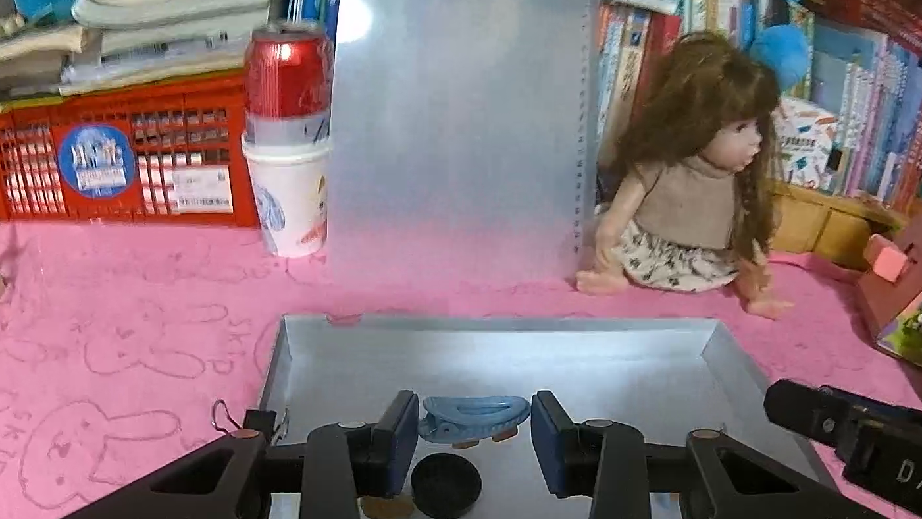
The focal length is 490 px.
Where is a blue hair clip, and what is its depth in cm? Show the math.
Position in the image: (473, 419)
Edges: (474, 396), (474, 444)
Span in the image = 444 - 396 = 48 px
Actual span ≈ 1.6 cm
Depth = focal length · actual span / span in the image = 490 · 1.6 / 48 = 16.3 cm
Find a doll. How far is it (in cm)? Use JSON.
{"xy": [690, 178], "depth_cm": 39.2}
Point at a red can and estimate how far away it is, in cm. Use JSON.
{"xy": [285, 73], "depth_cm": 29.5}
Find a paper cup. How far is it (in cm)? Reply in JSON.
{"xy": [289, 197], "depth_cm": 35.4}
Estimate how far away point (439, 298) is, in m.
0.375
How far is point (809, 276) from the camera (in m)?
0.496
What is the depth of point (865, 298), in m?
0.425
